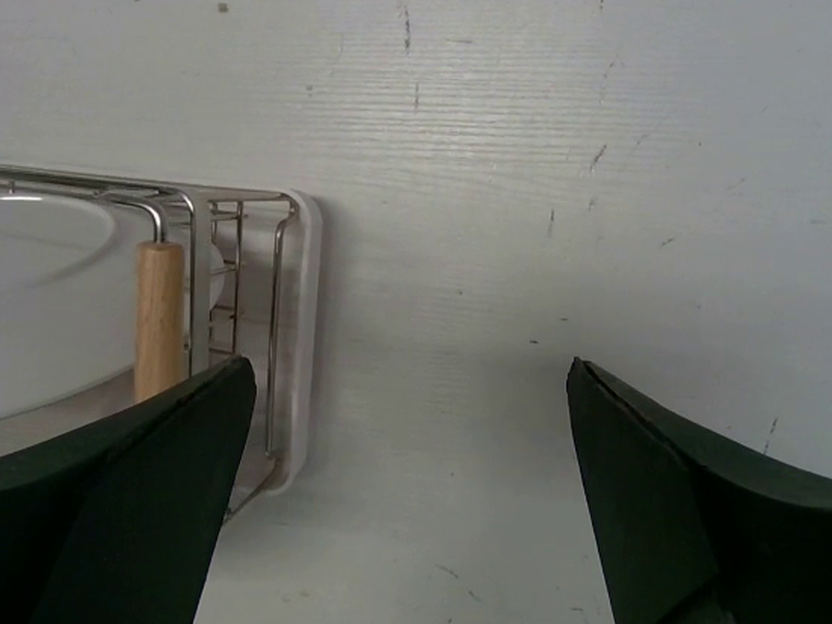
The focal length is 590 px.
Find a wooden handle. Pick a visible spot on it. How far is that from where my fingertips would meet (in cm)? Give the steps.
Where the fingertips would meet: at (410, 371), depth ≈ 14.9 cm
Wooden handle: at (157, 370), depth ≈ 18.8 cm
Ahead = object depth - fingertip depth = 18.8 - 14.9 = 3.9 cm
Right of the fingertips ≈ -8.2 cm
Down from the fingertips ≈ 0.4 cm
Total distance = √(ahead² + right² + down²) = √(3.9² + (-8.2)² + 0.4²) = 9.1 cm
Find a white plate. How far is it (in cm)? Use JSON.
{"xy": [44, 265], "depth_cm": 24.4}
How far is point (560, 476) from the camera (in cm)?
35.7
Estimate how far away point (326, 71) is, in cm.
34.0
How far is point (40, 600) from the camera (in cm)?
7.0
